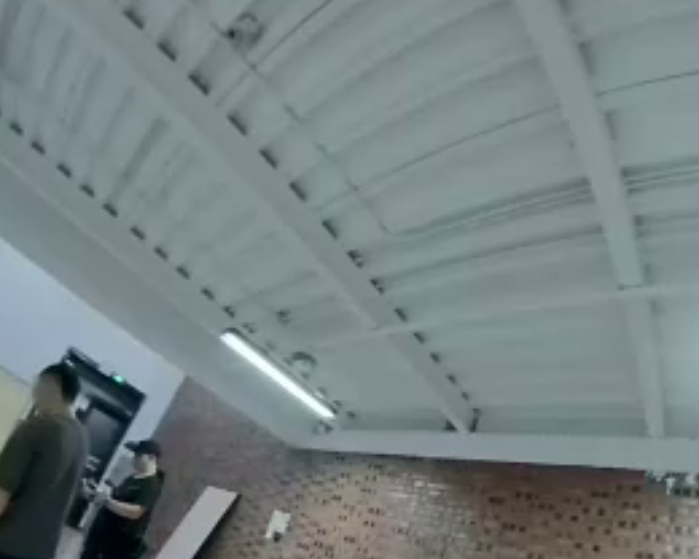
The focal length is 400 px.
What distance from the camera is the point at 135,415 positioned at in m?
7.430

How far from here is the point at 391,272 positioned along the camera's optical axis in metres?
2.400

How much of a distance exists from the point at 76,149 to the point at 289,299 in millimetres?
1780

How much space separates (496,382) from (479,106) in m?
1.889

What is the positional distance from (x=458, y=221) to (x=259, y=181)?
38.56 inches

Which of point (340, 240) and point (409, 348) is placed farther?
point (409, 348)

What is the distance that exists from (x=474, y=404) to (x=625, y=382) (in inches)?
47.81

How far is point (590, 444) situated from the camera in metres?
2.256

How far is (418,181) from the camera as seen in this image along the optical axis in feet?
6.333

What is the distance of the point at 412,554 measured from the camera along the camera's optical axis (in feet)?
7.897

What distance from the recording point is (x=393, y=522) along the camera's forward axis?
2.735 metres

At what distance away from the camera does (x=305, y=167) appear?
213.4cm

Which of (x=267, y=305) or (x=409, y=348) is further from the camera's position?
(x=267, y=305)

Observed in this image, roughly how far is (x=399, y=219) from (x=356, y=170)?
1.026 ft

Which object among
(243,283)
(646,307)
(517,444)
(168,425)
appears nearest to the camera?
(646,307)

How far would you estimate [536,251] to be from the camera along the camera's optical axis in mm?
1885

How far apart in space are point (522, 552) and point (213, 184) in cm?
290.9

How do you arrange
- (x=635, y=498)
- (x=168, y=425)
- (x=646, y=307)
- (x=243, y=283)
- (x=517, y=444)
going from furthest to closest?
(x=168, y=425) → (x=243, y=283) → (x=517, y=444) → (x=635, y=498) → (x=646, y=307)

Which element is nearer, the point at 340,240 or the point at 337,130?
the point at 337,130

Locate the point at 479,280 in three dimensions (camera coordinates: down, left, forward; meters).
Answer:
(-0.015, -0.685, 2.161)

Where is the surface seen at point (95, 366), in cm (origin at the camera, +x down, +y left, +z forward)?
(135.8, 493.4, 727.9)

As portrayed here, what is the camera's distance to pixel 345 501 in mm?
3218

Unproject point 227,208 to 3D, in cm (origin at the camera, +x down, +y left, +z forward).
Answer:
(-44.5, 72.5, 255.6)
